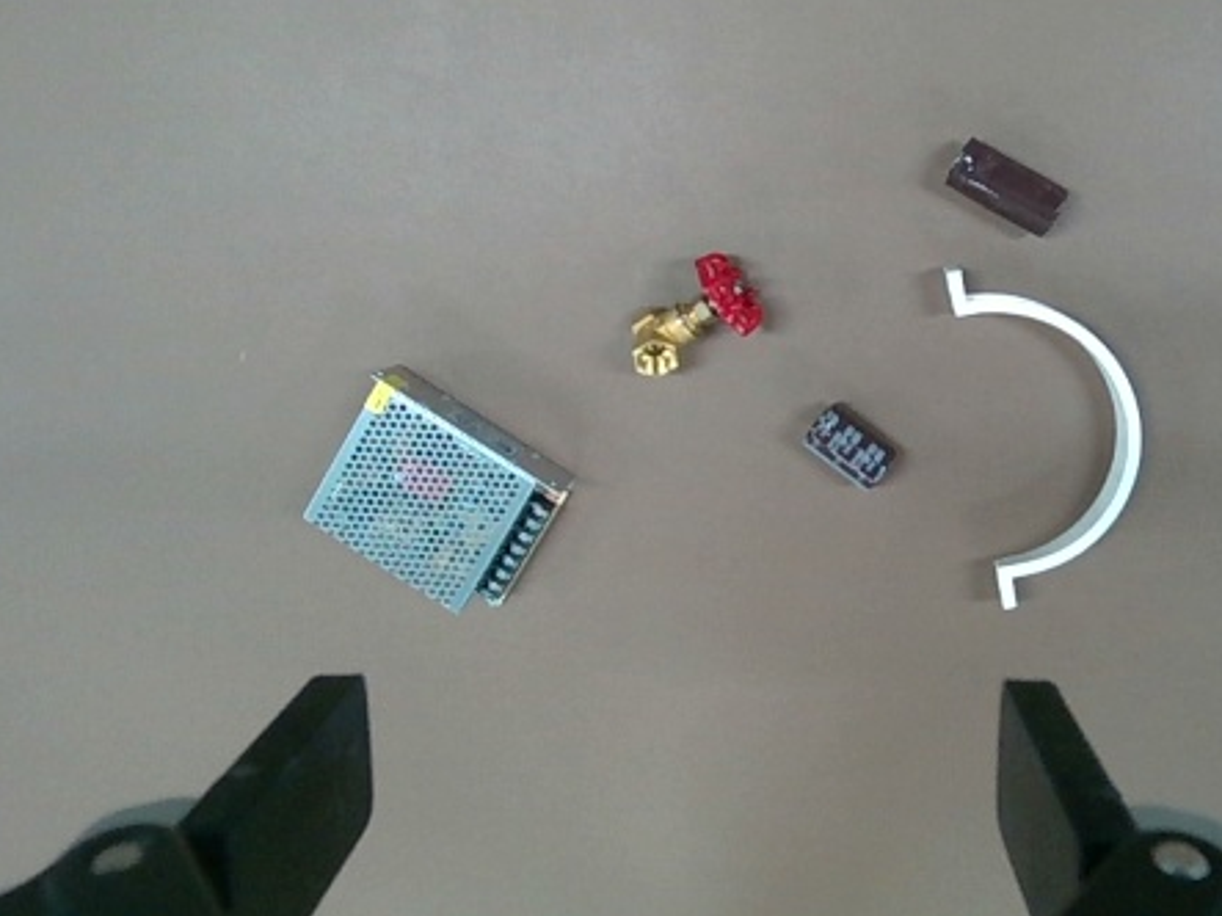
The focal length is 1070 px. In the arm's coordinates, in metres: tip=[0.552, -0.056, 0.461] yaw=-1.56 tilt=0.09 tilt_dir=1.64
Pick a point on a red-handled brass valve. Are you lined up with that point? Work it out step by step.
Red-handled brass valve: at (666, 329)
Spot straight below the gripper: (804, 365)
Offset right in the image ≈ -0.077 m
Offset up in the image ≈ 0.025 m
Image right, in the arm's axes = (cos(yaw), sin(yaw)) = (cos(-1.56), sin(-1.56)) = (0.011, -1.000)
Image up, in the arm's axes = (-sin(yaw), cos(yaw)) = (1.000, 0.011)
Move = offset right * image right + offset up * image up = -0.077 * (0.011, -1.000) + 0.025 * (1.000, 0.011) = (0.024, 0.077) m
New position = tip + move = (0.552, -0.056) + (0.024, 0.077) = (0.576, 0.021) m
Distance to move = sqrt(0.024^2 + 0.077^2) = 0.081 m
Lined up (within 0.02 m)? 0.081 >= 0.02, so no
